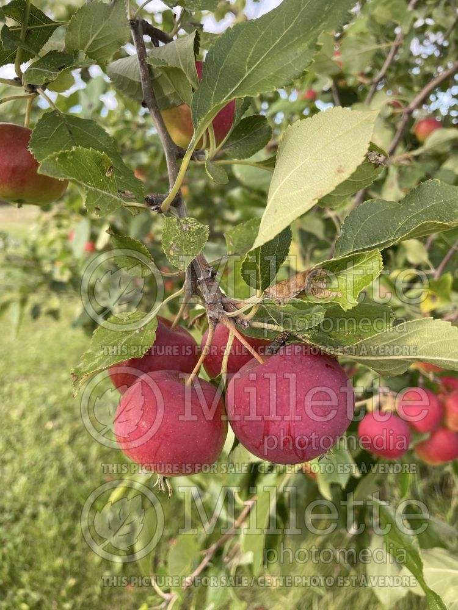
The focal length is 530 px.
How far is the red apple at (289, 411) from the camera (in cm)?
18.0
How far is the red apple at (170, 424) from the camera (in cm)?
19.0
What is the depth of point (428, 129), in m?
0.508
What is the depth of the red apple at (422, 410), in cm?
36.0
